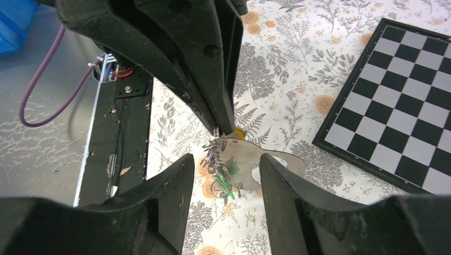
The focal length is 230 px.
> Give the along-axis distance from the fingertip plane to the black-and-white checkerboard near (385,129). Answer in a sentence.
It's 0.152 m.
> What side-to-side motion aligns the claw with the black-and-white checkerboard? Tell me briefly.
0.253 m to the right, more or less.
